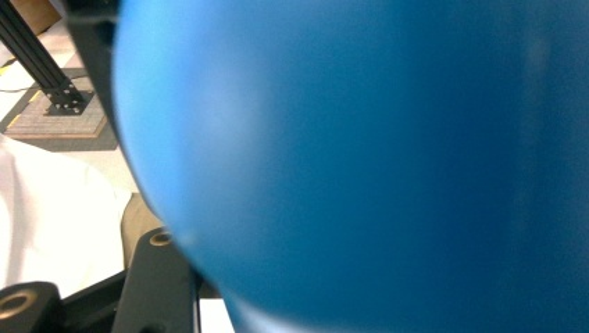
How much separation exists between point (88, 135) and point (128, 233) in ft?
3.82

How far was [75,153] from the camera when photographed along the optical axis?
1224 millimetres

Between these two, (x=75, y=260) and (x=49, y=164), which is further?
(x=49, y=164)

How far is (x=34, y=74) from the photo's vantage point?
1.23 m

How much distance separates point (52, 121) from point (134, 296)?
1.65m

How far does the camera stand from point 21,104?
1394 mm

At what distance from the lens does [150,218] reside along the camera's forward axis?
37.4cm

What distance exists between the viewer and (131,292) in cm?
6.8

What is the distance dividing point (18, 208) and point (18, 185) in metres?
0.03

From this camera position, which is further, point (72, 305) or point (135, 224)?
point (135, 224)

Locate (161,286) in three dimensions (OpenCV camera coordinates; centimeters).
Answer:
(-3.1, 2.8, 7.1)

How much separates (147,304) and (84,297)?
0.075ft

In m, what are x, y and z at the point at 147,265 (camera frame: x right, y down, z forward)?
(-0.038, 0.026, 0.078)

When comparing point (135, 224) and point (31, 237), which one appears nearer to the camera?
point (31, 237)

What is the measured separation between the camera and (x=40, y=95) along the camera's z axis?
1.44 metres

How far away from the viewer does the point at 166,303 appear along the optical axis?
0.07 m

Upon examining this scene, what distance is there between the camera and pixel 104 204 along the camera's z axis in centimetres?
36.4
